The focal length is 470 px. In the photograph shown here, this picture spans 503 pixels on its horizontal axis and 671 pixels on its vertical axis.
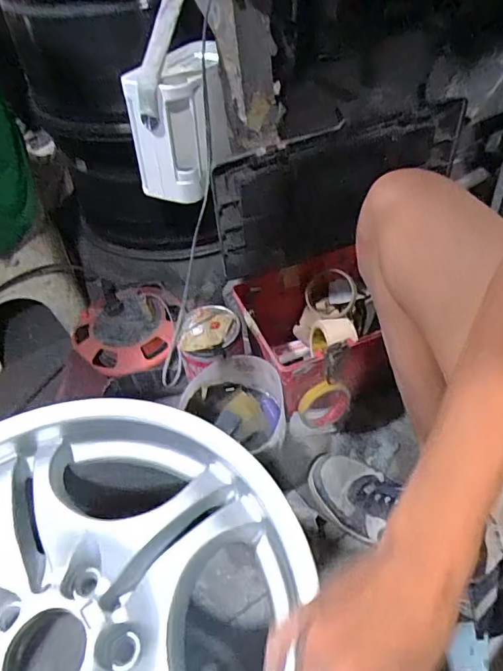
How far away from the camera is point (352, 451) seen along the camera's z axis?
729 millimetres

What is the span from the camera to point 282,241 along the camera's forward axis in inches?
30.21

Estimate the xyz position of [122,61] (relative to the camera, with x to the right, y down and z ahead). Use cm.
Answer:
(-22.5, -47.8, 82.1)

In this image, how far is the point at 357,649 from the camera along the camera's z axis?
278 mm

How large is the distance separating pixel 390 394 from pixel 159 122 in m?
0.560

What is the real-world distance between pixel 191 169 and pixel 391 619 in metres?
0.582

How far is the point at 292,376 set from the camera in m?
0.656

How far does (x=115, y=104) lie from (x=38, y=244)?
280 mm

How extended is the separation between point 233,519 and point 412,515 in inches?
7.64

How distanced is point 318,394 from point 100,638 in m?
0.432

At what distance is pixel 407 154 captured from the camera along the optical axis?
0.755m

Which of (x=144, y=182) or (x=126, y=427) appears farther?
(x=144, y=182)

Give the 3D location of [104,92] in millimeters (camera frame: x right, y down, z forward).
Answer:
(-256, -424, 820)

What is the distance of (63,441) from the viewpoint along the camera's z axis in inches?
20.87

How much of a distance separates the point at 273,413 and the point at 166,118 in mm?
445

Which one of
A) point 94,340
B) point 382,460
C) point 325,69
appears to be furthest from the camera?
point 325,69

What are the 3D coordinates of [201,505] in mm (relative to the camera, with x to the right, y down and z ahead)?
(-49, 168, 464)

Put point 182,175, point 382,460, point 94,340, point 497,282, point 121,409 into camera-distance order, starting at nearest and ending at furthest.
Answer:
point 497,282
point 121,409
point 182,175
point 382,460
point 94,340

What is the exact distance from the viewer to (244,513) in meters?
0.453

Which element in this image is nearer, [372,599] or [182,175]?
[372,599]

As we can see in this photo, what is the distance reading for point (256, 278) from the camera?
790mm

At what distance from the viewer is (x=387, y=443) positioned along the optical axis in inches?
29.27

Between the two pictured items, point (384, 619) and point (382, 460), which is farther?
point (382, 460)
